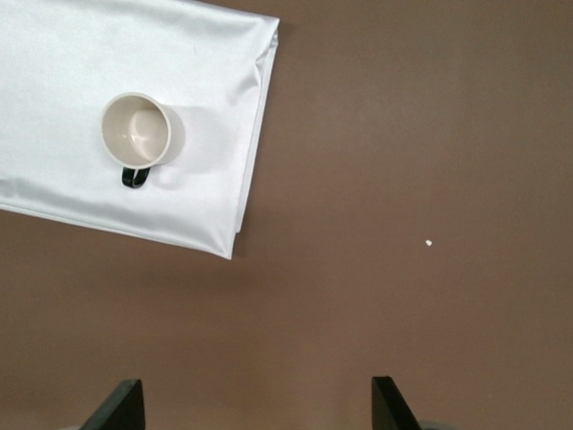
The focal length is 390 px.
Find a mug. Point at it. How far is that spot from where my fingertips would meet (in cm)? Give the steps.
Where the fingertips would meet: at (259, 383), depth ~ 16.4 cm
Mug: at (143, 132), depth ~ 57.8 cm
Forward = object depth - fingertip depth = 57.8 - 16.4 = 41.4 cm
Right of the fingertips ~ -20.0 cm
Down from the fingertips ~ -22.3 cm
Distance = sqrt(forward**2 + right**2 + down**2) = sqrt(41.4**2 + (-20.0)**2 + (-22.3)**2) = 51.1 cm
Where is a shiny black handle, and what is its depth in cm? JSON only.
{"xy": [134, 177], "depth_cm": 53.7}
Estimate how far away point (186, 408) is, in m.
0.674
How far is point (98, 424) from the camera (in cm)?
11.6
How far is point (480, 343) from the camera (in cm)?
63.6
